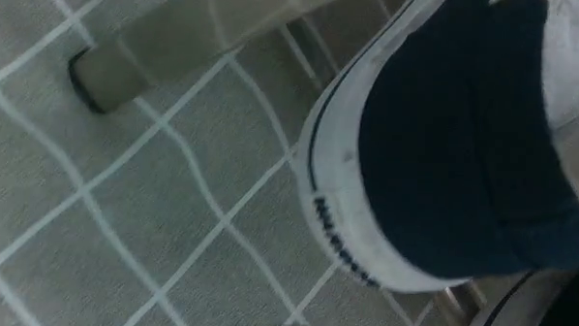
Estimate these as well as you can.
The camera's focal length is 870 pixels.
Q1. what depth is the surface at x=327, y=277 at
Use centimetres.
A1. 35.1 cm

Q2. what depth is the shoes at x=450, y=150 at
Use centimetres.
A2. 22.0 cm

Q3. what depth is the surface at x=242, y=83 at
Use centimetres.
A3. 33.6 cm

Q4. what depth is the surface at x=405, y=68 at
Use centimetres.
A4. 23.6 cm

Q5. what depth is the surface at x=332, y=32 at
Use centimetres.
A5. 36.8 cm

Q6. what depth is the surface at x=11, y=208 at
Use centimetres.
A6. 27.1 cm

Q7. Let me know the depth of the surface at x=454, y=219. Use centimetres.
A7. 22.3 cm

